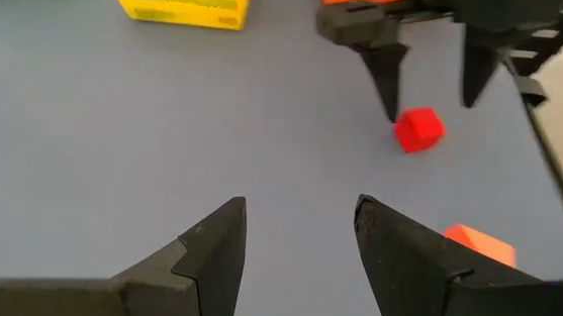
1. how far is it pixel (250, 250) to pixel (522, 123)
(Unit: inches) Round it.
12 in
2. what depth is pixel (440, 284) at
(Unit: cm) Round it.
6 cm
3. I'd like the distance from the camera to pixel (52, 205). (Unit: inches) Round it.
10 in
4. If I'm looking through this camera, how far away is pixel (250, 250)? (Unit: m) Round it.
0.25 m
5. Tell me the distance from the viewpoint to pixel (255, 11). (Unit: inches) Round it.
15 in
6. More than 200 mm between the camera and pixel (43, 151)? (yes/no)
yes
